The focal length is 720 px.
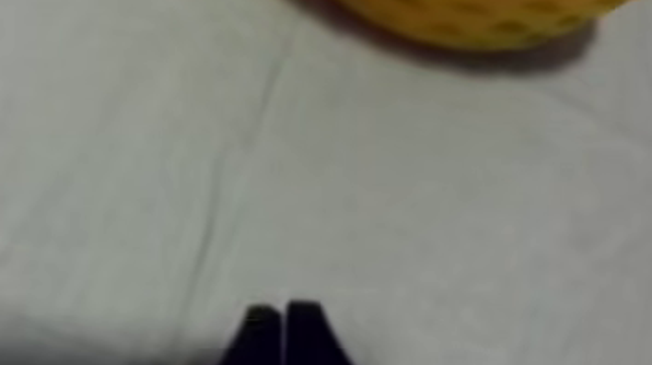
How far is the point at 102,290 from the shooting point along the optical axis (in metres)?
0.232

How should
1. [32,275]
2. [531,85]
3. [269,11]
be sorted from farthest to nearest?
[531,85] → [269,11] → [32,275]

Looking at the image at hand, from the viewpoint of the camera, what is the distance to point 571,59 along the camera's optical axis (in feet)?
1.058

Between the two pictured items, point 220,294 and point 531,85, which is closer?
point 220,294

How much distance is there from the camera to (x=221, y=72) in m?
0.270

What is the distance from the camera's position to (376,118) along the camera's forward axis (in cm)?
28.2

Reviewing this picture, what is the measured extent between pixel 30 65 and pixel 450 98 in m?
0.169

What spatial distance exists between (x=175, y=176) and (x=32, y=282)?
64mm

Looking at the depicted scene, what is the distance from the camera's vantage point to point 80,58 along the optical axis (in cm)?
25.5

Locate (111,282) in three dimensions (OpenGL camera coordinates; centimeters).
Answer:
(-7.2, -3.4, -23.4)

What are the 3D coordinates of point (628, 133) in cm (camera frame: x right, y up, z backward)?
(14.4, 2.3, -31.9)

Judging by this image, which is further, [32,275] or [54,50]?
[54,50]

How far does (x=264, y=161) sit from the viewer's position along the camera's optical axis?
26.3 cm

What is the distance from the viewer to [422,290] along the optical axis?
0.869 ft

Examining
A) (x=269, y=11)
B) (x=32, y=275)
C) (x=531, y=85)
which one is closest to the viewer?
(x=32, y=275)

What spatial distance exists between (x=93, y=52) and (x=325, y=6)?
0.097m

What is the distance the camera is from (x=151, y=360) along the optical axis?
0.753 feet

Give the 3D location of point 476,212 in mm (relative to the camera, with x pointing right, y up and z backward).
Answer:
(60, -12, -282)

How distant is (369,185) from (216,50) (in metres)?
0.078

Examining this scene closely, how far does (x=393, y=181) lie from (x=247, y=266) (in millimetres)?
66

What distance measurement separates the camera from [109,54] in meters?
0.259

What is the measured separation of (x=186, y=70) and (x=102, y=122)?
0.038 m

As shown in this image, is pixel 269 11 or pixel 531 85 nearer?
pixel 269 11
